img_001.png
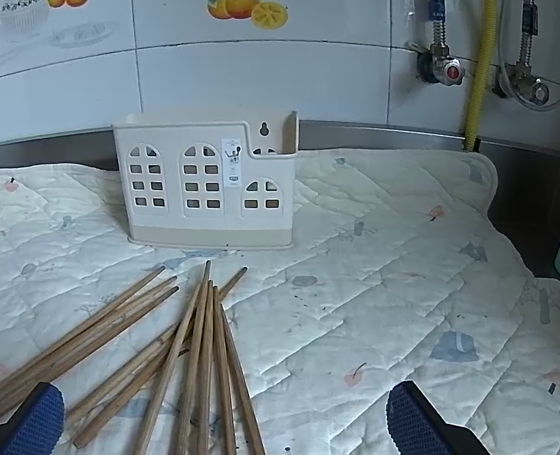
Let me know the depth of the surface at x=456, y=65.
41.0cm
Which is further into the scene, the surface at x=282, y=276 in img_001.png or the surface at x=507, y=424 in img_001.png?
the surface at x=282, y=276 in img_001.png
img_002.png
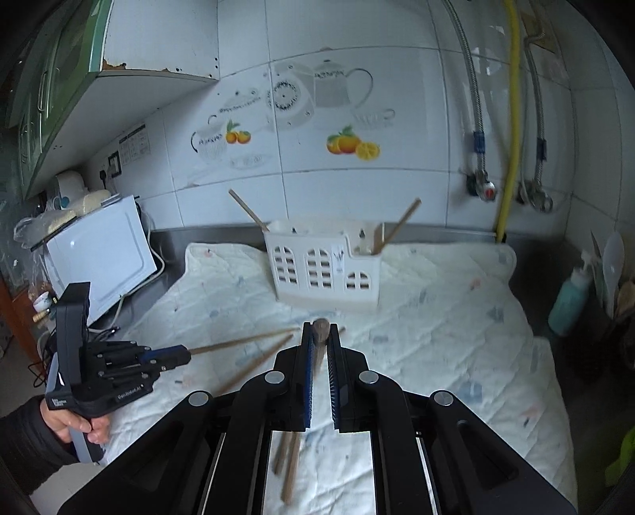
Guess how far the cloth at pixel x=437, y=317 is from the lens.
37.1cm
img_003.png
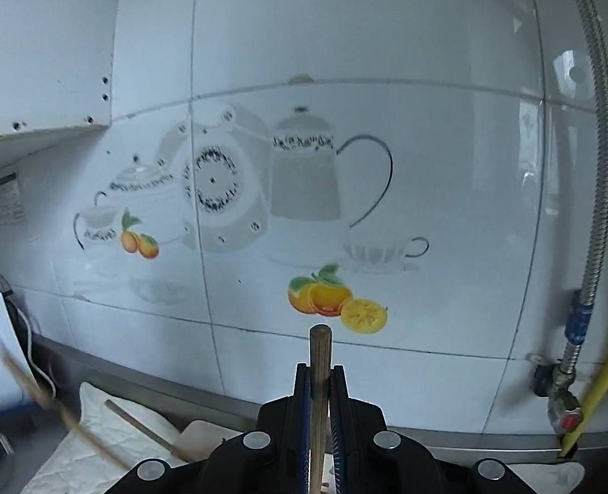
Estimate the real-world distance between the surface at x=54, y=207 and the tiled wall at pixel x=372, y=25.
48.6cm
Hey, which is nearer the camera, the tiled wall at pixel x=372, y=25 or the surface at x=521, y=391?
the tiled wall at pixel x=372, y=25
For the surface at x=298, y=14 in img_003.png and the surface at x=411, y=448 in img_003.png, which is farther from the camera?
the surface at x=298, y=14 in img_003.png
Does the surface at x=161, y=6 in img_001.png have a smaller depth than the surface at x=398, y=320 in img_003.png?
no
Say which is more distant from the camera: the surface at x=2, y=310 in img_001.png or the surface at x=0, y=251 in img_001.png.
the surface at x=0, y=251 in img_001.png
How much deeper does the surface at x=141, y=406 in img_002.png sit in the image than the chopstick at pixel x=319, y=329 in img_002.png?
12.9cm
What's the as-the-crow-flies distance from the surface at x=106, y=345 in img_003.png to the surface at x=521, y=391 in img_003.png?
58.5cm
